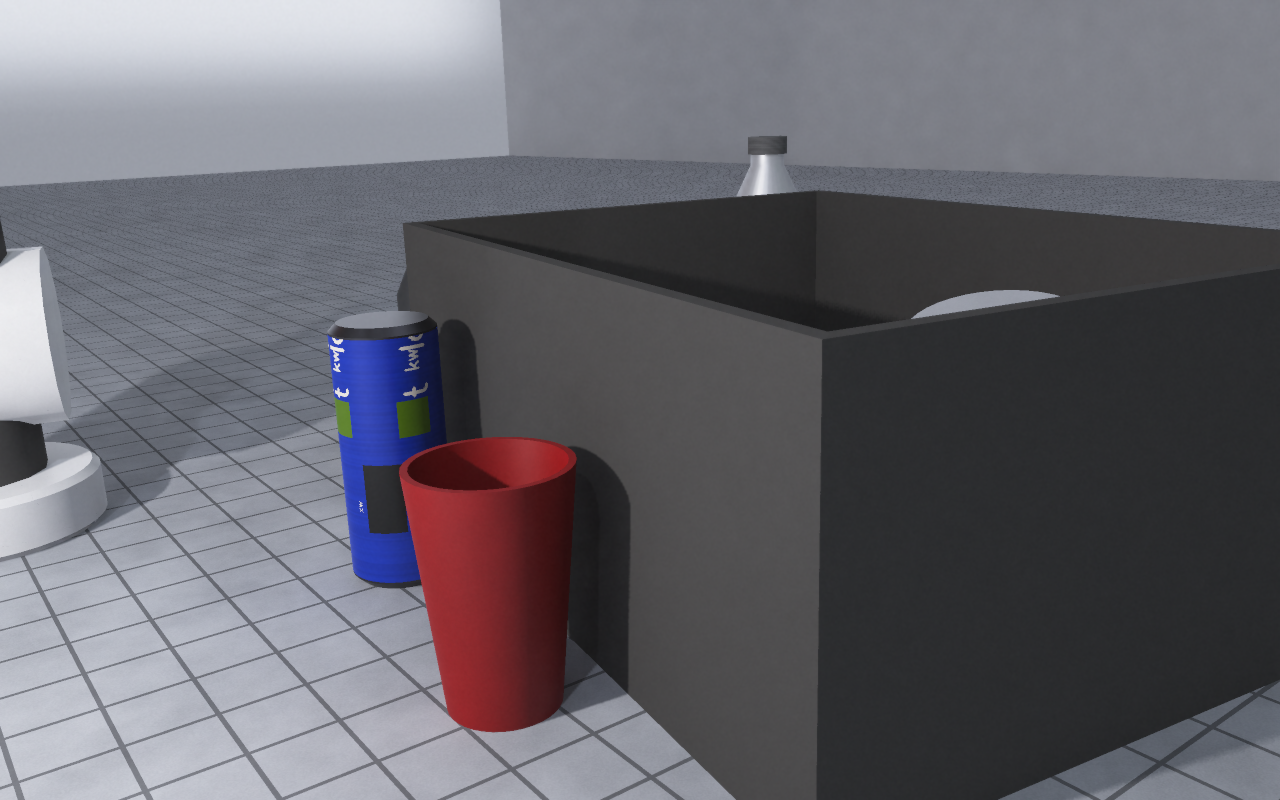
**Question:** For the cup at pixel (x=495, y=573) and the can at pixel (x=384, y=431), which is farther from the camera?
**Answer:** The can is the farther one.

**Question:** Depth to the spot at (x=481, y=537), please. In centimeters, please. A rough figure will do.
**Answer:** The camera is 39 centimeters from the spot at (x=481, y=537).

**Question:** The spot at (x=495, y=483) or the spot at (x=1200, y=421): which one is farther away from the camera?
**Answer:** It would be the spot at (x=495, y=483).

